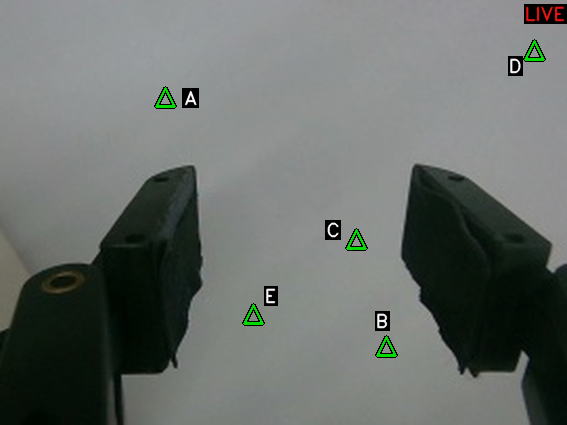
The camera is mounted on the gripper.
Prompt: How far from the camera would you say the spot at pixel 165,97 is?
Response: 9.7 in

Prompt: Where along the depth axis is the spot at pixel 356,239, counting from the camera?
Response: 9.5 in

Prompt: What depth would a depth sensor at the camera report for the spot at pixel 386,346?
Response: 9.1 in

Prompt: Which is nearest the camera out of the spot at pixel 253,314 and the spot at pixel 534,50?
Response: The spot at pixel 253,314

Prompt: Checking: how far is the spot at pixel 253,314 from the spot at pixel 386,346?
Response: 2.7 in

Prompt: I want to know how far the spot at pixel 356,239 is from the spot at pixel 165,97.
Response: 5.0 in

